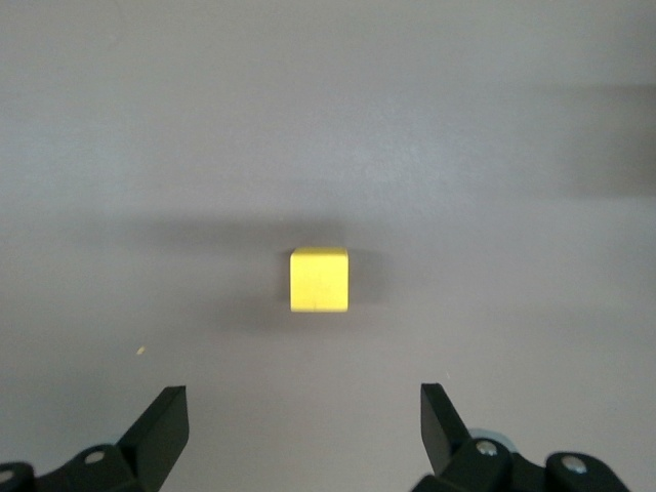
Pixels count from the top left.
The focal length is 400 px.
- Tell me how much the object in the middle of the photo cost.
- I can't tell its price from the photo.
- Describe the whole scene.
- A single yellow block sits near the middle of a plain, smooth grey surface, with soft shadows around it. Two black gripper fingers reach in from the bottom left and bottom right corners, and they aren't holding anything. A tiny yellowish speck lies on the surface to the lower left of the block.
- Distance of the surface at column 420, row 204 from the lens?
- ~14.9 in.
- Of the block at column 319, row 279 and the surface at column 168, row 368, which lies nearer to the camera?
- The block at column 319, row 279.
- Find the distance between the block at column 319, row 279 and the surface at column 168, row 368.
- ~7.7 in.
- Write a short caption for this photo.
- Yellow block before an open gripper
